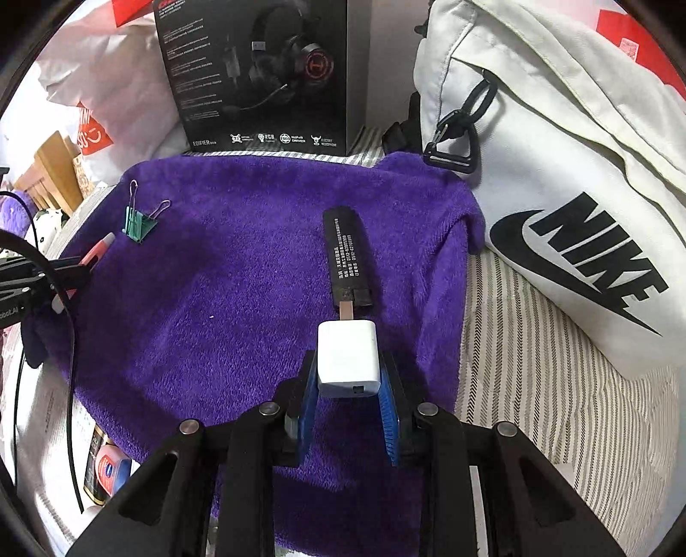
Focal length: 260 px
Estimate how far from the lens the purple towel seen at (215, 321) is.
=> 14.1 centimeters
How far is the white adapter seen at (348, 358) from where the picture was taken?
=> 10.6 centimeters
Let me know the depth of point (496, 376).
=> 13.0 centimeters
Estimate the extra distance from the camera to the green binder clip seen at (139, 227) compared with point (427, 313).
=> 4.2 centimeters
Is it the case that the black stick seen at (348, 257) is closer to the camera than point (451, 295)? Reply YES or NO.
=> NO
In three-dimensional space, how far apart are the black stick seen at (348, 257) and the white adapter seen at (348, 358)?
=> 6.6 centimeters
